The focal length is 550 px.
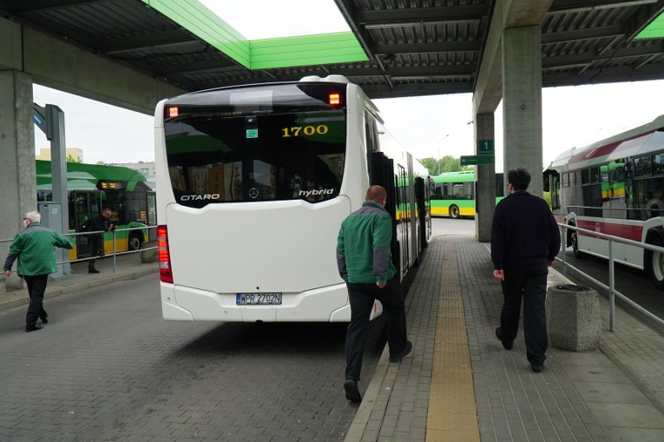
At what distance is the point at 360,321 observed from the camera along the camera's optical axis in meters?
4.98

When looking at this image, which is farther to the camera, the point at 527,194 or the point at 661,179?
the point at 661,179

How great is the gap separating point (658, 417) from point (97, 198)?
19.5 meters

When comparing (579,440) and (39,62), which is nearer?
(579,440)

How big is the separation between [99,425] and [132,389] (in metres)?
0.91

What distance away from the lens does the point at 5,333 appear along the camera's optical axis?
8.28 metres

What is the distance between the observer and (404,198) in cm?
1128

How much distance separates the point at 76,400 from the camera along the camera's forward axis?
5.13 metres

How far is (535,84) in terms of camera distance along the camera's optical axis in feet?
34.7

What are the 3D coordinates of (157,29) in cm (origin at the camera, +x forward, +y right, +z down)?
(1510, -486, -534)

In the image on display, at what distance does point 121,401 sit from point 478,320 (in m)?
4.71

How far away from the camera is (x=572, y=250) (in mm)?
19202

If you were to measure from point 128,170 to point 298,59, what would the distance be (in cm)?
902

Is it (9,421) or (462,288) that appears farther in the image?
(462,288)

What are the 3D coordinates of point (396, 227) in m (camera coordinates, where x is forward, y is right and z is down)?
(8.23, 0.96, 0.10)

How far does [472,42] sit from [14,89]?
12900mm

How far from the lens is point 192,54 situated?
17.4m

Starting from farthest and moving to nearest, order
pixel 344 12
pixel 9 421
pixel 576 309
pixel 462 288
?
pixel 344 12 > pixel 462 288 > pixel 576 309 > pixel 9 421

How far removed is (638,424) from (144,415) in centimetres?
387

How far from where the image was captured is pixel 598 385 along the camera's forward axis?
4794mm

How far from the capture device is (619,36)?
15.8 meters

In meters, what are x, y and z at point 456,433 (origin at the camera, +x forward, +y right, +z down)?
(3.83, 0.86, 1.48)

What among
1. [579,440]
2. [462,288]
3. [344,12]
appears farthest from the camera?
[344,12]
